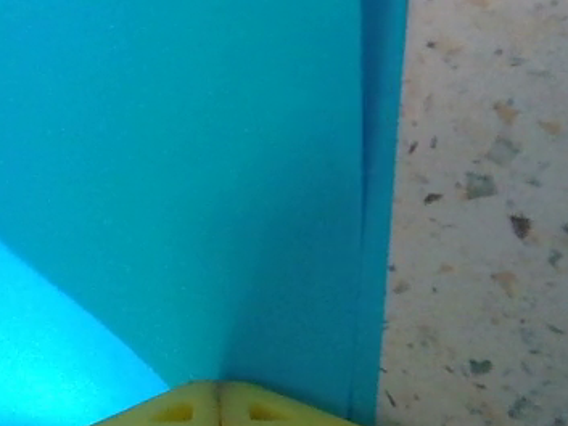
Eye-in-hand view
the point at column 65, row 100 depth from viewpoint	9.2 cm
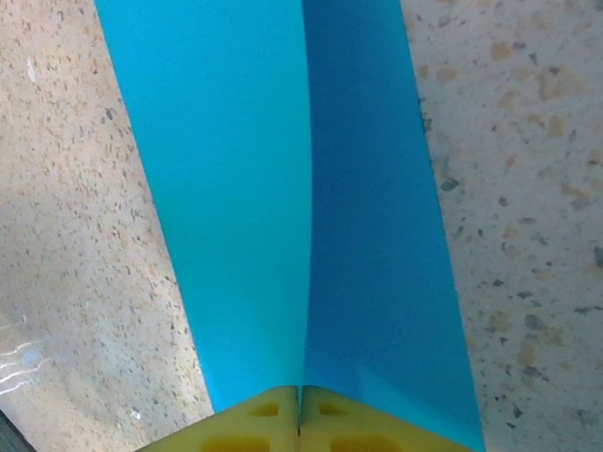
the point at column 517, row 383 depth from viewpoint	8.3 cm
